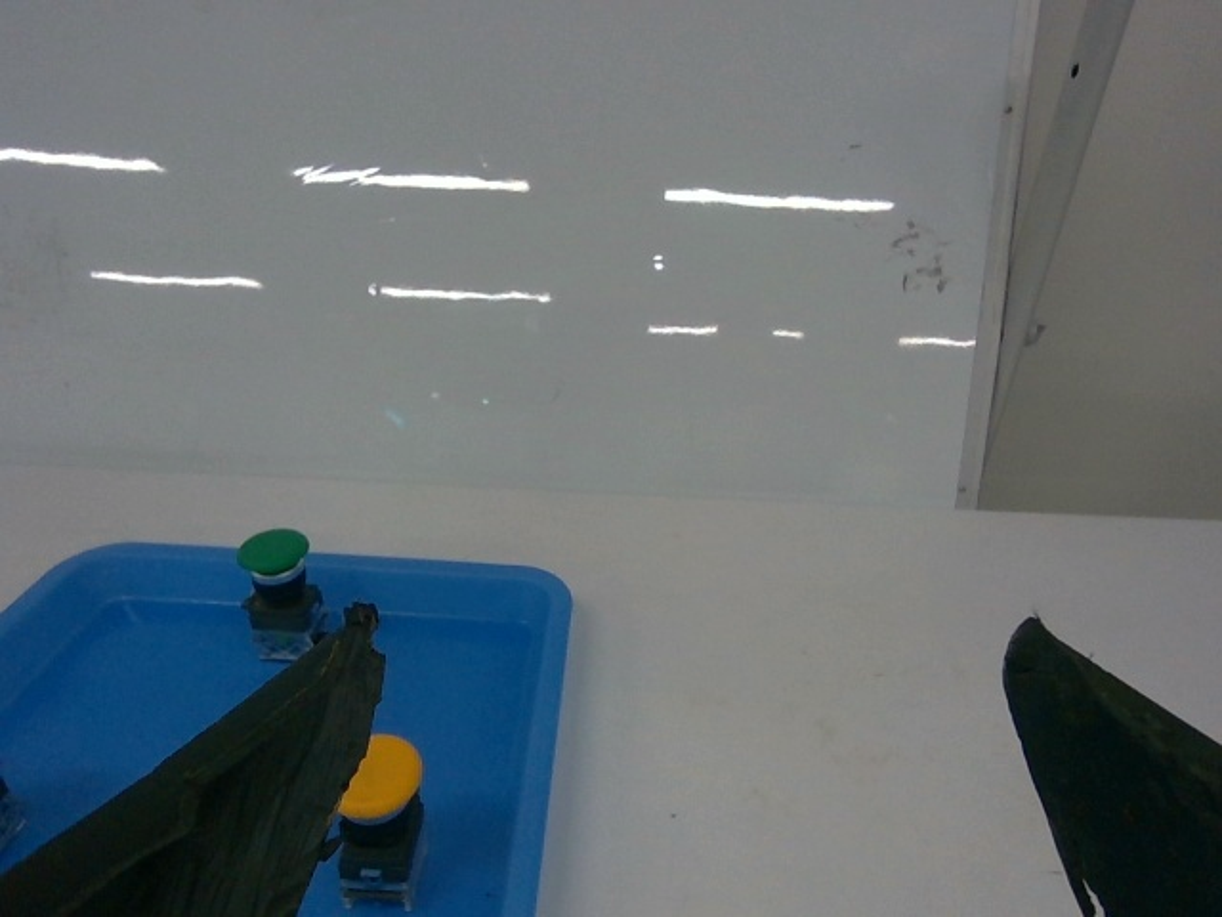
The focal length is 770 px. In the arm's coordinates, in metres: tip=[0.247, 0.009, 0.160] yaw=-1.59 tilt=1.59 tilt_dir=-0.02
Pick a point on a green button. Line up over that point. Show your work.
Green button: at (273, 554)
Going straight down, the gripper lands: below the image
Gap right in the image ~ -0.199 m
Gap up in the image ~ 0.267 m
Image right, in the arm's axes = (cos(yaw), sin(yaw)) = (cos(-1.59), sin(-1.59)) = (-0.019, -1.000)
Image up, in the arm's axes = (-sin(yaw), cos(yaw)) = (1.000, -0.019)
Move = gap right * image right + gap up * image up = -0.199 * (-0.019, -1.000) + 0.267 * (1.000, -0.019) = (0.271, 0.194) m
Target = tip + move = (0.247, 0.009) + (0.271, 0.194) = (0.518, 0.203) m
Distance to move = sqrt(0.271**2 + 0.194**2) = 0.333 m
Lined up already (within 0.02 m)? 0.333 >= 0.02, so no
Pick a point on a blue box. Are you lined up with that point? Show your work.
Blue box: at (545, 726)
Going straight down, the gripper lands: below the image
Gap right in the image ~ -0.044 m
Gap up in the image ~ 0.200 m
Image right, in the arm's axes = (cos(yaw), sin(yaw)) = (cos(-1.59), sin(-1.59)) = (-0.019, -1.000)
Image up, in the arm's axes = (-sin(yaw), cos(yaw)) = (1.000, -0.019)
Move = gap right * image right + gap up * image up = -0.044 * (-0.019, -1.000) + 0.200 * (1.000, -0.019) = (0.201, 0.040) m
Target = tip + move = (0.247, 0.009) + (0.201, 0.040) = (0.448, 0.049) m
Distance to move = sqrt(0.201**2 + 0.040**2) = 0.205 m
Lined up (within 0.02 m)? 0.205 >= 0.02, so no
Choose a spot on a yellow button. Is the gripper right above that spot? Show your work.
Yellow button: at (379, 774)
Going straight down, the gripper lands: below the image
Gap right in the image ~ -0.102 m
Gap up in the image ~ 0.130 m
Image right, in the arm's axes = (cos(yaw), sin(yaw)) = (cos(-1.59), sin(-1.59)) = (-0.019, -1.000)
Image up, in the arm's axes = (-sin(yaw), cos(yaw)) = (1.000, -0.019)
Move = gap right * image right + gap up * image up = -0.102 * (-0.019, -1.000) + 0.130 * (1.000, -0.019) = (0.132, 0.100) m
Target = tip + move = (0.247, 0.009) + (0.132, 0.100) = (0.379, 0.109) m
Distance to move = sqrt(0.132**2 + 0.100**2) = 0.166 m
Lined up (within 0.02 m)? 0.166 >= 0.02, so no
